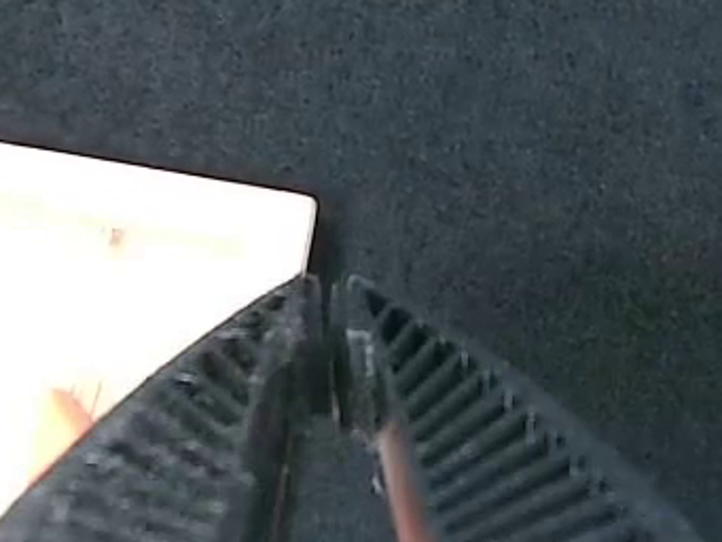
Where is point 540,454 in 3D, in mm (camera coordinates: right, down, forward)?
(19, 19, 101)

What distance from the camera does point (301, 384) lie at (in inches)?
4.91

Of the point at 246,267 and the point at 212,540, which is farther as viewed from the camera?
the point at 246,267

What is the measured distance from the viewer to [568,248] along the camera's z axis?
172 mm

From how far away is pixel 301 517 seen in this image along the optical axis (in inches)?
6.52

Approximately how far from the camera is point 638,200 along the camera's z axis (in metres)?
0.17

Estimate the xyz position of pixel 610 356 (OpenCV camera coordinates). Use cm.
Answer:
(4.4, 1.5, 16.9)

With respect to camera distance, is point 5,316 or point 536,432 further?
point 5,316

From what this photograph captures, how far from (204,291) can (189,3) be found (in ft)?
0.18

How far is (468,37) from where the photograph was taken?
0.583 ft

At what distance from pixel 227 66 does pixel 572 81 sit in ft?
0.21

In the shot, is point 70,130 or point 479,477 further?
point 70,130

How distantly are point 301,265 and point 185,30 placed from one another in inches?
2.00

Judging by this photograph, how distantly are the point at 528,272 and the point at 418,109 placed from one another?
36 mm

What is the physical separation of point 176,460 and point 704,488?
0.10 meters

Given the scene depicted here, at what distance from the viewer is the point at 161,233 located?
171mm

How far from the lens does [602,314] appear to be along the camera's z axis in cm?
17.0

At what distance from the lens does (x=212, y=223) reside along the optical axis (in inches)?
6.66

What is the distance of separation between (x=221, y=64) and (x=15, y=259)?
5.0 cm

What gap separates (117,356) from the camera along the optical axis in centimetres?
16.9

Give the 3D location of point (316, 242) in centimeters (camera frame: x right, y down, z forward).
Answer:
(-0.8, -0.5, 17.2)
